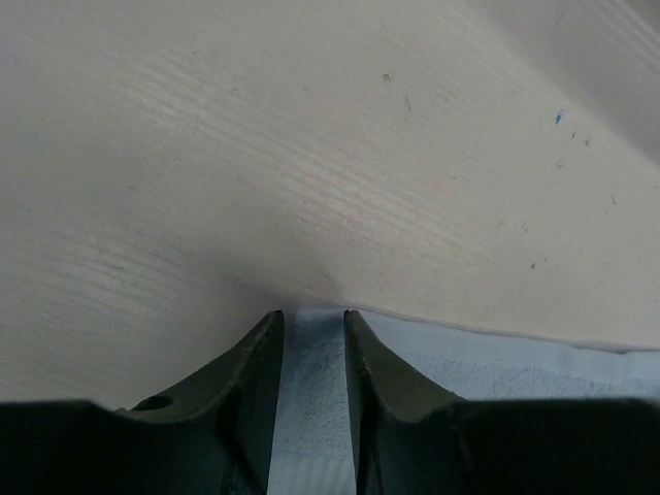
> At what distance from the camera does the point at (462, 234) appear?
I'd say 16.3 cm.
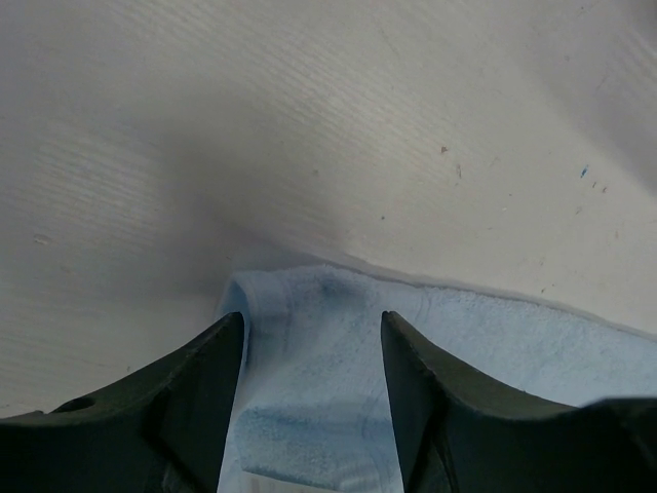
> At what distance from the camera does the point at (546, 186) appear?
I'd say 18.5 cm.
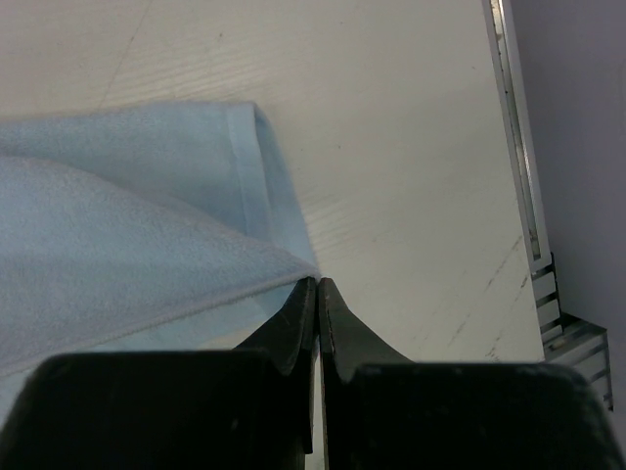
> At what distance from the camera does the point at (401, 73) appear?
I'd say 26.1 cm.
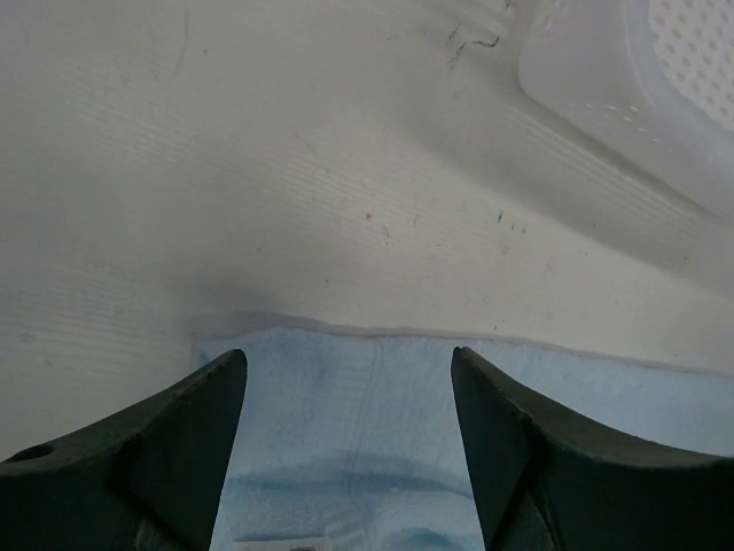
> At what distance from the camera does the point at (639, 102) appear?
I'd say 14.0 cm.
